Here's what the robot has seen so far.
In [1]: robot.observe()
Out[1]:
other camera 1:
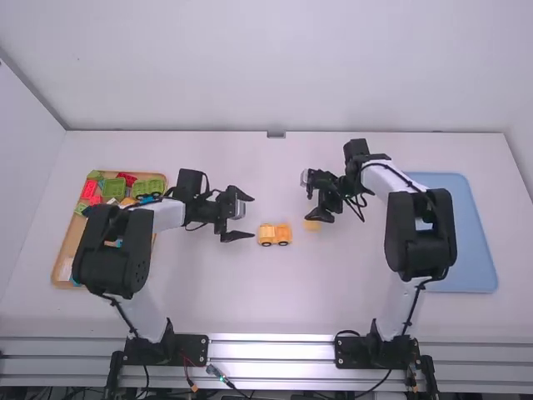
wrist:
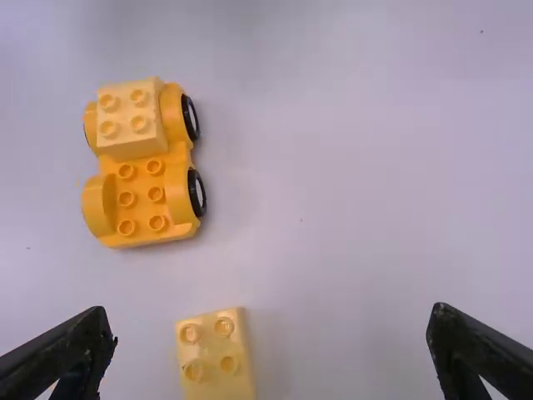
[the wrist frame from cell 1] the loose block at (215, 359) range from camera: 15 cm
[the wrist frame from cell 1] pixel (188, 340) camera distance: 15 cm
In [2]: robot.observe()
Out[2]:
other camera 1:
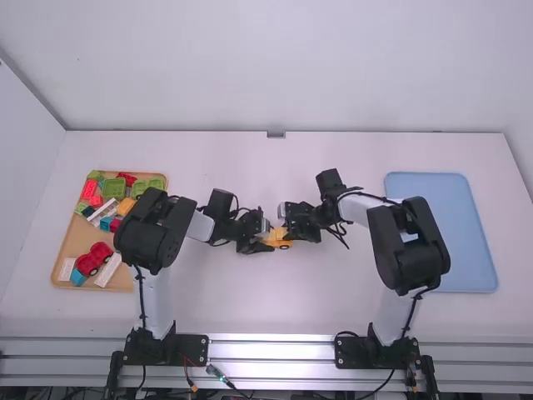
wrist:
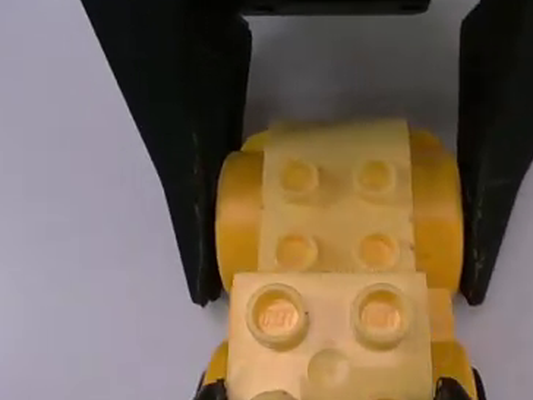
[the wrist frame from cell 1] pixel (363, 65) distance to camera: 21 cm
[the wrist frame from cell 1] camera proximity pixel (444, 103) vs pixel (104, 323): pixel (104, 323)
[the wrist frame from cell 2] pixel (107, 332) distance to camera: 16 cm
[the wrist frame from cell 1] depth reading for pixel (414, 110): 20 cm
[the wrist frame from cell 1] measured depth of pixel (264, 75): 22 cm
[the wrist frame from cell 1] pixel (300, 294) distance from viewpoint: 18 cm
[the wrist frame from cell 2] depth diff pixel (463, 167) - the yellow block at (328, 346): 4 cm
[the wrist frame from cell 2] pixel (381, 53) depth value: 18 cm
